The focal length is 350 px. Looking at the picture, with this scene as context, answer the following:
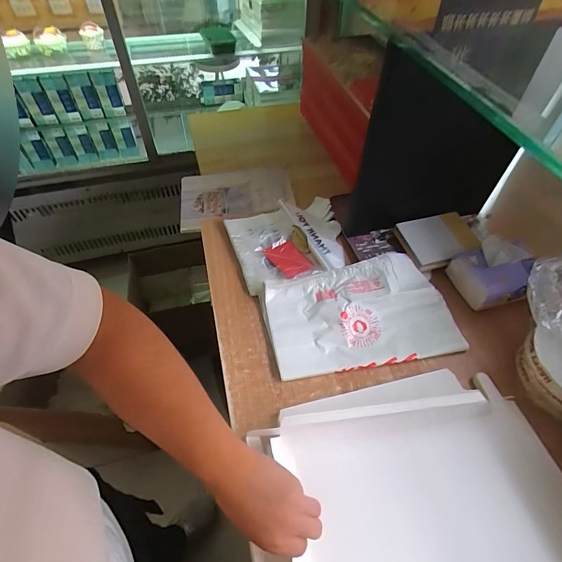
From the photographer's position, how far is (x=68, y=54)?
3.463 feet

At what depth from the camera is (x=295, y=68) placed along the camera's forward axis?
1550 millimetres

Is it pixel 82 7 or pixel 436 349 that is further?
pixel 82 7

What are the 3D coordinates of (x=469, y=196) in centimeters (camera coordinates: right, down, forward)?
(36.9, -16.6, 67.5)

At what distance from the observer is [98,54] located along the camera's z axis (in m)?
1.060

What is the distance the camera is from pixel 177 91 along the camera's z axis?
5.049ft

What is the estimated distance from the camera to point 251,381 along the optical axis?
0.521 meters

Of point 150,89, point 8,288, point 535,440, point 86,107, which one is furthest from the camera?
point 150,89

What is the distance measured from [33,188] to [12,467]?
1.300 meters

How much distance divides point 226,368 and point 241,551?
77.2 centimetres

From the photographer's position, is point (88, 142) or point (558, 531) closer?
point (558, 531)

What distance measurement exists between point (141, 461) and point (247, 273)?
2.687ft

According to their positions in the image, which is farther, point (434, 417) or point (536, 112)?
point (536, 112)

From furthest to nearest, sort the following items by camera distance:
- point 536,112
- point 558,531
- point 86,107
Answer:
point 86,107 → point 536,112 → point 558,531

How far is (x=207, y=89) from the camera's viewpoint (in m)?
1.441

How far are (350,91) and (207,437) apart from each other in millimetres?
841

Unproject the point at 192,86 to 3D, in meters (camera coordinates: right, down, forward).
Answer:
(-0.392, -0.857, 1.526)

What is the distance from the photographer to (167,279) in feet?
4.396

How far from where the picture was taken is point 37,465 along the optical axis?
0.828 feet

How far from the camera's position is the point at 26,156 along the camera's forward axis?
1.412m

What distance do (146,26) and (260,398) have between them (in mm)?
1369

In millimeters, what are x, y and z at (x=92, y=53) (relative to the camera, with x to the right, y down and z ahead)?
(-579, -698, 1060)

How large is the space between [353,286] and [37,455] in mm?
475
